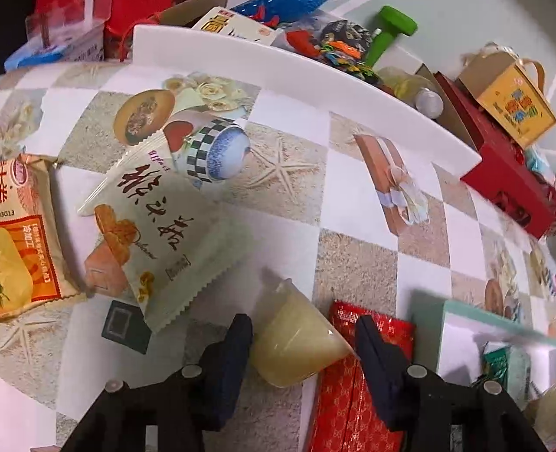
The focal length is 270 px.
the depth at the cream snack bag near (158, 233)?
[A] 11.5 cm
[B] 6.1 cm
A
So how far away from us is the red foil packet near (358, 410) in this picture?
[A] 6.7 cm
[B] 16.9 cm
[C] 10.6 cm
C
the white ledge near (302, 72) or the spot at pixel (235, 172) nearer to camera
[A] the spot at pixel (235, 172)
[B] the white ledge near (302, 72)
A
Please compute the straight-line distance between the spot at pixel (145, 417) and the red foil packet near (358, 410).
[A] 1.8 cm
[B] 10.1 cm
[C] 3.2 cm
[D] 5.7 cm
B
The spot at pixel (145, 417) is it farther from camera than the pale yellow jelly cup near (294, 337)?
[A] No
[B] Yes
A
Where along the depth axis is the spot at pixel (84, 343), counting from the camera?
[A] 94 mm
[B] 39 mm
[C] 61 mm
A
